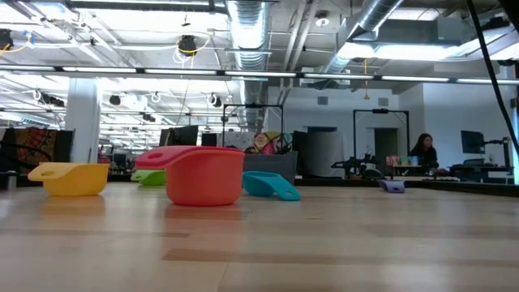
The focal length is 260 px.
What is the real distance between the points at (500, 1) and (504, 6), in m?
0.008
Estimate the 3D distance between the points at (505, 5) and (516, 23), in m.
0.029
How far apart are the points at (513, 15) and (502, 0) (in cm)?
2.4
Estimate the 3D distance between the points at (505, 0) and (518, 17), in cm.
2.8
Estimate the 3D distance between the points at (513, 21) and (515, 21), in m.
0.002
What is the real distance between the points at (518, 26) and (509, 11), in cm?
2.3
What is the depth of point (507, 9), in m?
0.329
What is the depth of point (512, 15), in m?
0.330
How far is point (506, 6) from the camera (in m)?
0.327
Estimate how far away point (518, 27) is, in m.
0.334
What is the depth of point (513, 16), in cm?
33.0
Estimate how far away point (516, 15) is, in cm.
32.8
